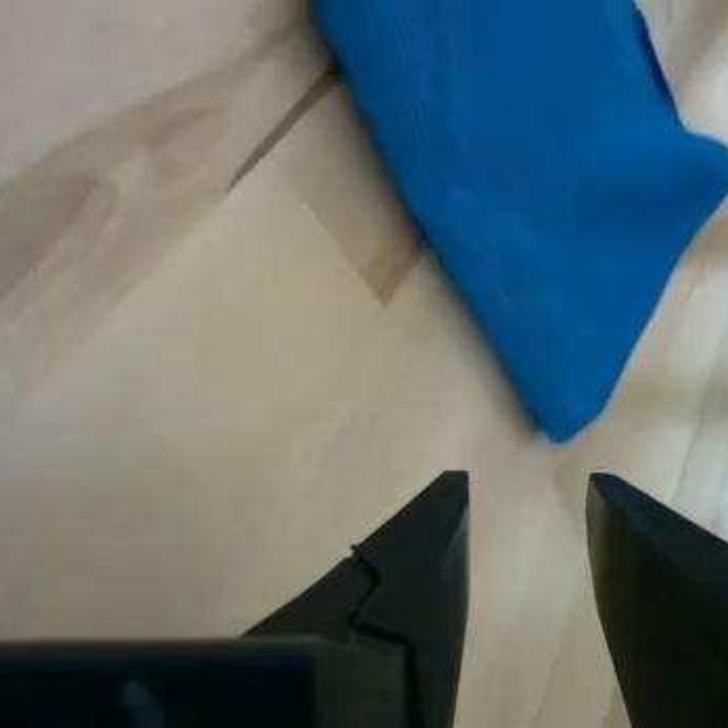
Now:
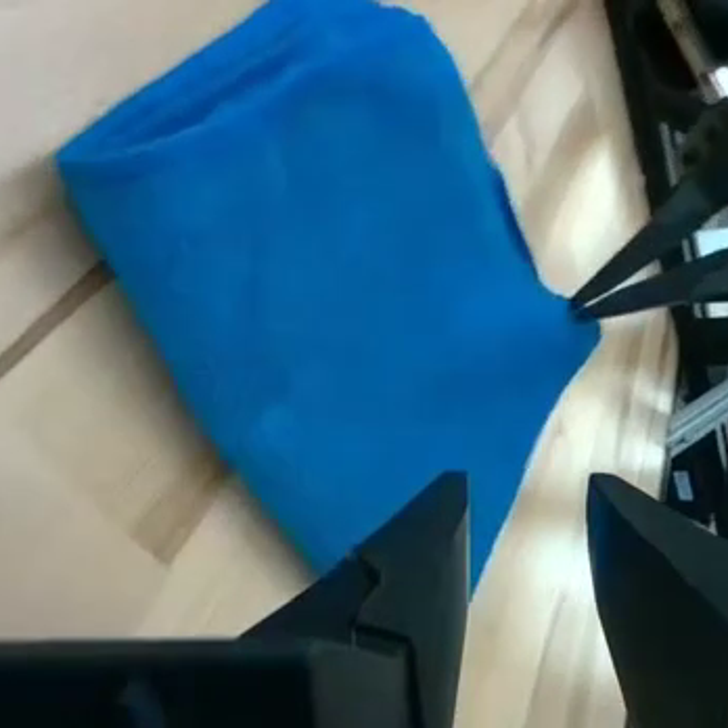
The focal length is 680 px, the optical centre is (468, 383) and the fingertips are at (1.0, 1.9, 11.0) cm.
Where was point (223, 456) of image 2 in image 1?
[422, 231]
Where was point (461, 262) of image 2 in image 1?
[605, 94]
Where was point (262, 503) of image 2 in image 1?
[451, 276]
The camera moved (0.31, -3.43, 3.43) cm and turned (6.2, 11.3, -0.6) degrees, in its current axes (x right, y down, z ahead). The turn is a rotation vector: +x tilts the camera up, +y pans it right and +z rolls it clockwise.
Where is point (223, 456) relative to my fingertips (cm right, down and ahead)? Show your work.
Same point in image 1: (422, 231)
Lens distortion: small
Without the rotation = (422, 231) rotated by (-6.2, -11.3, 0.6) degrees = (287, 302)
Shift in y = 302 - 456 = -154 px
Pixels from centre = 302 - 383 = -81 px
Depth = (focal length * move down - pixels from centre * move ahead) / shift = (680 * (-3.43) - (-81) * 3.43) / (-154) = (-2332.4 - (-277.83)) / (-154) = -2054.57 / (-154) = 13.3 cm
Right of the camera = (x - centre x) * depth / focal length = (223 - 468) * 13.3 / 680 = -4.8 cm
Down from the camera = (y - centre y) * depth / focal length = (456 - 383) * 13.3 / 680 = 1.4 cm
Offset = (right, down, depth) - fingertips = (-4.8, 1.4, 13.3) - (1.0, 1.9, 11.0) = (-5.8, -0.5, 2.3) cm
Between the fingers? no
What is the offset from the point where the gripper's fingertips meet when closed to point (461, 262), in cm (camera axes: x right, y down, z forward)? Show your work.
Same point in image 1: (605, 94)
Lens distortion: small
Without the rotation = (605, 94) rotated by (-6.2, -11.3, 0.6) degrees = (469, 183)
Shift in y = 183 - 262 = -79 px
Pixels from centre = 183 - 383 = -200 px
Depth = (focal length * move down - pixels from centre * move ahead) / shift = (680 * (-3.43) - (-200) * 3.43) / (-79) = (-2332.4 - (-686)) / (-79) = -1646.4 / (-79) = 20.8 cm
Right of the camera = (x - centre x) * depth / focal length = (461 - 468) * 20.8 / 680 = -0.2 cm
Down from the camera = (y - centre y) * depth / focal length = (262 - 383) * 20.8 / 680 = -3.7 cm
Offset = (right, down, depth) - fingertips = (-0.2, -3.7, 20.8) - (1.0, 1.9, 11.0) = (-1.2, -5.6, 9.8) cm
Between the fingers? no
